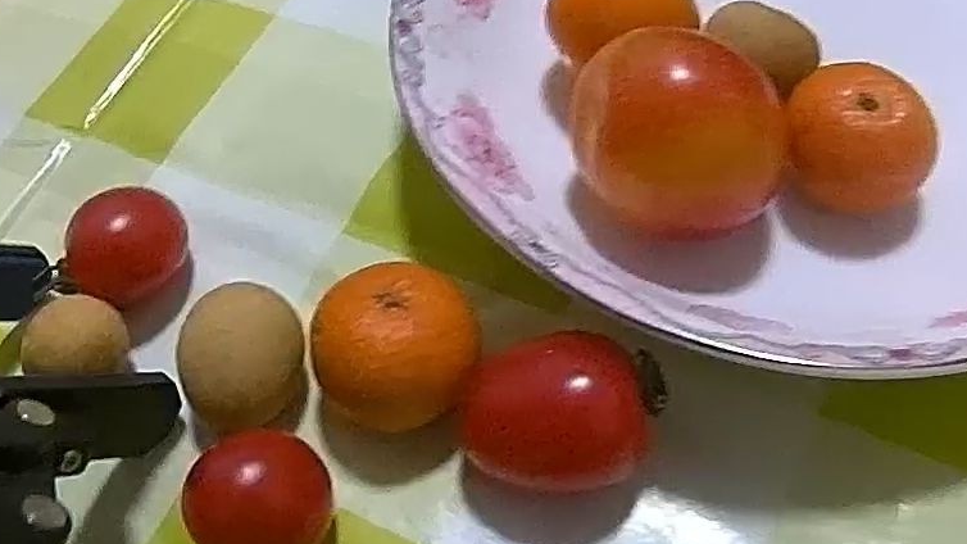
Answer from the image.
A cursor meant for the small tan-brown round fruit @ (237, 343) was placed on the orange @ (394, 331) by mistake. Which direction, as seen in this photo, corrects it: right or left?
Left.
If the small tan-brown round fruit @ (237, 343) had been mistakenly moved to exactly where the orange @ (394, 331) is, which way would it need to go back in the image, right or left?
Left.
